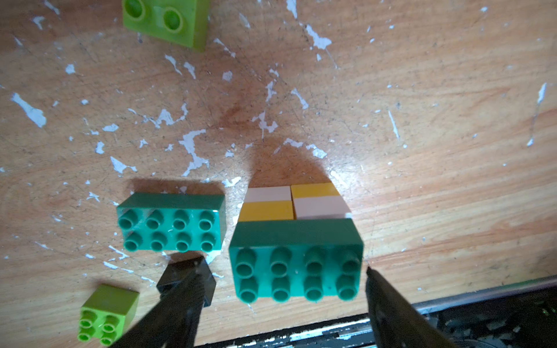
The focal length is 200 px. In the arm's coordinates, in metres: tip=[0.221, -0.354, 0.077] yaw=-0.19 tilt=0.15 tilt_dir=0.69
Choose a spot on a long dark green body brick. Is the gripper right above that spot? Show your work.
Long dark green body brick: at (296, 265)
Going straight down, the gripper lands at: (282, 279)
Offset right in the image ≈ 0.008 m
Offset up in the image ≈ 0.007 m
Image right, in the arm's axes = (cos(yaw), sin(yaw)) = (cos(-0.19), sin(-0.19)) = (0.982, -0.189)
Image up, in the arm's axes = (-sin(yaw), cos(yaw)) = (0.189, 0.982)
Move = offset right × image right + offset up × image up = 0.008 × (0.982, -0.189) + 0.007 × (0.189, 0.982) = (0.009, 0.005) m
Target = tip + move = (0.221, -0.354) + (0.009, 0.005) = (0.230, -0.349) m
Distance to move = √(0.009² + 0.005²) = 0.010 m
Lined up (within 0.02 m)? 0.010 < 0.02, so yes
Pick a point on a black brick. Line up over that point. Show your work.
Black brick: at (180, 271)
Going straight down, the gripper lands at: (282, 279)
Offset right in the image ≈ -0.075 m
Offset up in the image ≈ -0.044 m (as if seen from straight overhead; perspective puts the point's pixel above the landing spot)
Image right, in the arm's axes = (cos(yaw), sin(yaw)) = (cos(-0.19), sin(-0.19)) = (0.982, -0.189)
Image up, in the arm's axes = (-sin(yaw), cos(yaw)) = (0.189, 0.982)
Move = offset right × image right + offset up × image up = -0.075 × (0.982, -0.189) + (-0.044) × (0.189, 0.982) = (-0.082, -0.029) m
Target = tip + move = (0.221, -0.354) + (-0.082, -0.029) = (0.139, -0.383) m
Distance to move = √((-0.082)² + (-0.029)²) = 0.087 m
Lined up before moving (within 0.02 m)? 0.087 ≥ 0.02, so no
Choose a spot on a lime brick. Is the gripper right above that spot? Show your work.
Lime brick: at (105, 313)
Going straight down, the gripper lands at: (282, 279)
Offset right in the image ≈ -0.135 m
Offset up in the image ≈ -0.073 m
Image right, in the arm's axes = (cos(yaw), sin(yaw)) = (cos(-0.19), sin(-0.19)) = (0.982, -0.189)
Image up, in the arm's axes = (-sin(yaw), cos(yaw)) = (0.189, 0.982)
Move = offset right × image right + offset up × image up = -0.135 × (0.982, -0.189) + (-0.073) × (0.189, 0.982) = (-0.146, -0.046) m
Target = tip + move = (0.221, -0.354) + (-0.146, -0.046) = (0.075, -0.400) m
Distance to move = √((-0.146)² + (-0.046)²) = 0.153 m
Lined up (within 0.02 m)? 0.153 ≥ 0.02, so no
